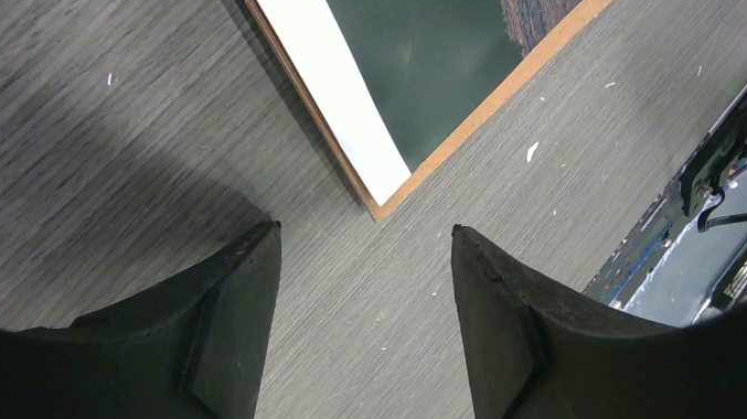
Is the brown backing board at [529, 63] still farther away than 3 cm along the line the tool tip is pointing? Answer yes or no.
Yes.
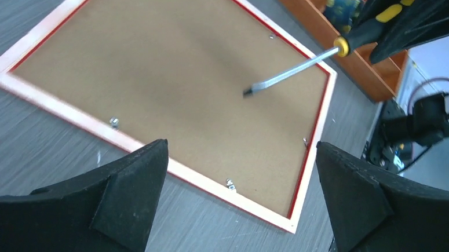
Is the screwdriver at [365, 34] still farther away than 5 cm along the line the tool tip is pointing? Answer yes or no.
Yes.
